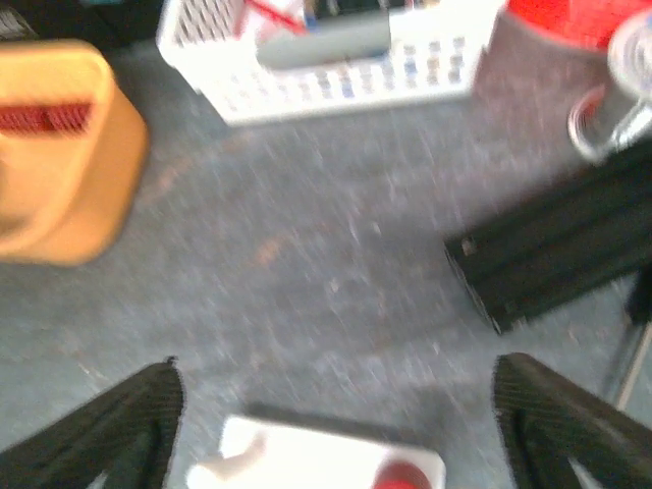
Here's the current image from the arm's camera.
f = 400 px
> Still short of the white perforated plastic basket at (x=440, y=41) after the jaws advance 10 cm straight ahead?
Yes.
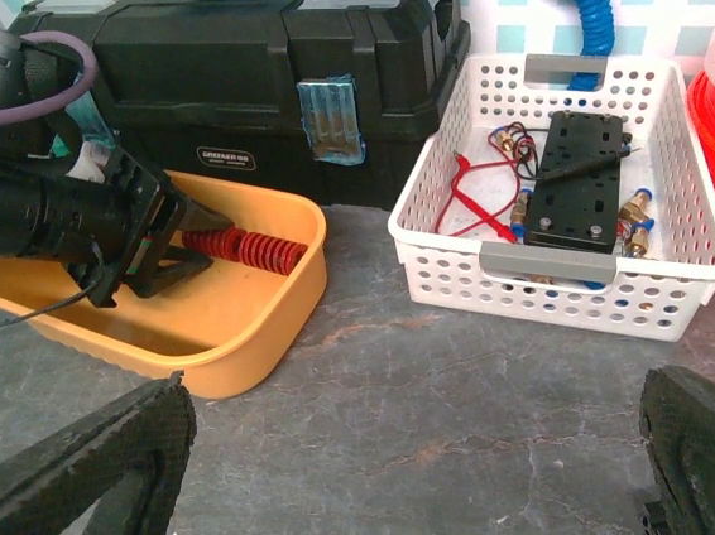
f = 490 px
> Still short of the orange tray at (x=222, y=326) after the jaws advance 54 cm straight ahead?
No.
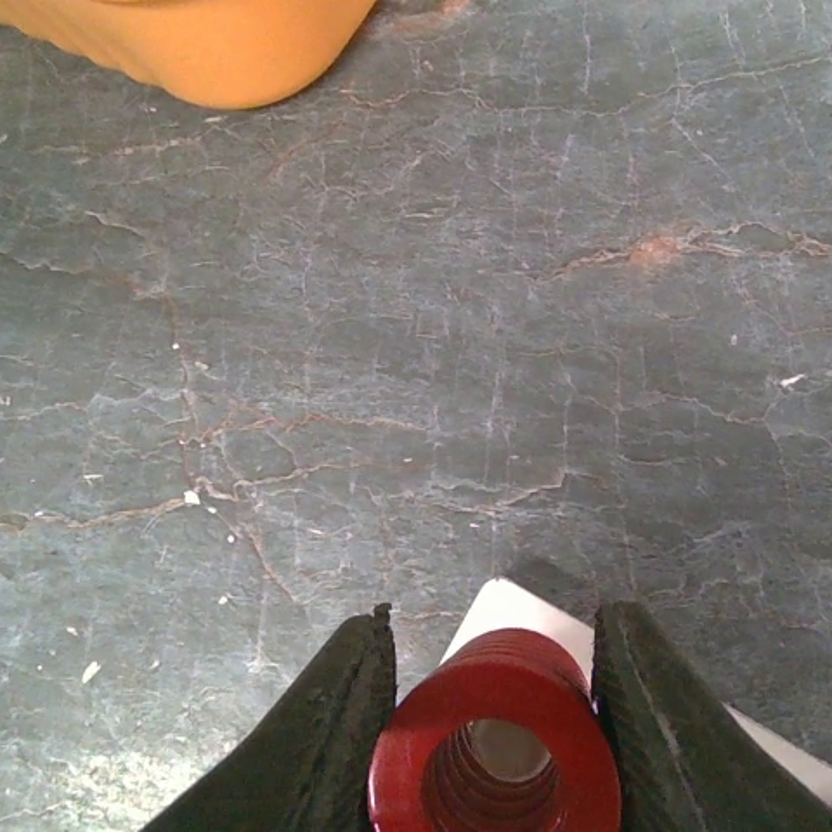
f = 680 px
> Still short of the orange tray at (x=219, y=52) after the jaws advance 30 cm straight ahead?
No.
